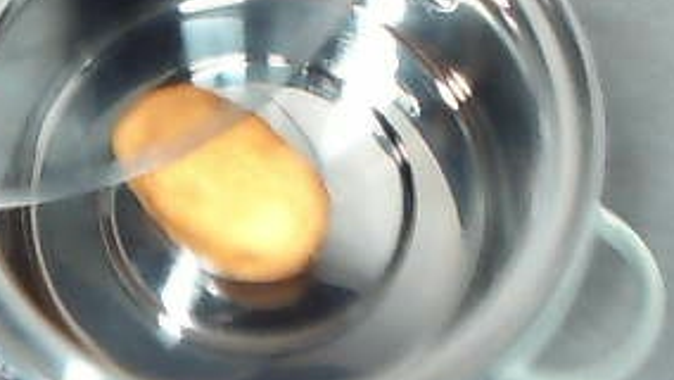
true length of the potato at (226, 184) = 9 centimetres
estimated width of the potato at (226, 184) = 6 centimetres
the potato at (226, 184) observed depth = 39 centimetres
